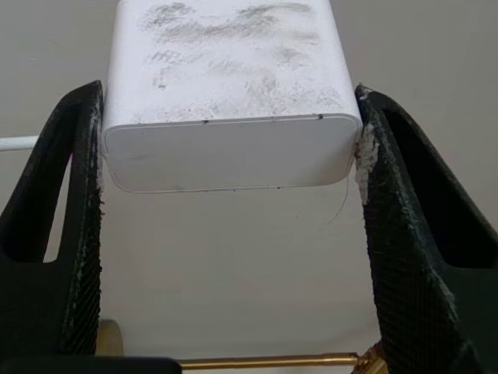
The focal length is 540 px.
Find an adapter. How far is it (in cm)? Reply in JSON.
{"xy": [227, 86], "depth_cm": 12.1}
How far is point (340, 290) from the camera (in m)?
0.587
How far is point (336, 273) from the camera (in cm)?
54.7
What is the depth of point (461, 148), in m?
0.361
